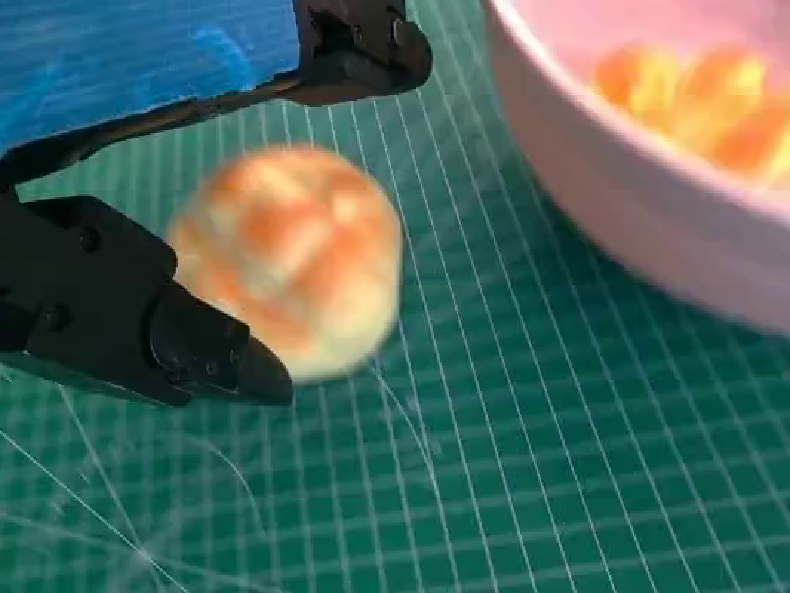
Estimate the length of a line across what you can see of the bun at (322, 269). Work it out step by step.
Actual size ≈ 7.0 cm
Opposite edges: (212, 175), (391, 329)
Size in the image = √((391 − 212)² + (329 − 175)²) = 236 px
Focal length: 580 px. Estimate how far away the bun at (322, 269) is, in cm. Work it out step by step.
Depth = focal length × actual size / size in the image = 580 × 7.0 / 236 = 17.2 cm
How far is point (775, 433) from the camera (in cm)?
16.0
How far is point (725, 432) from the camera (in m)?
0.162
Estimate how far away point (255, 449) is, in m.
0.182
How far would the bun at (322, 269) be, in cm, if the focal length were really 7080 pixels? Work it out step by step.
Depth = focal length × actual size / size in the image = 7080 × 7.0 / 236 = 210.0 cm
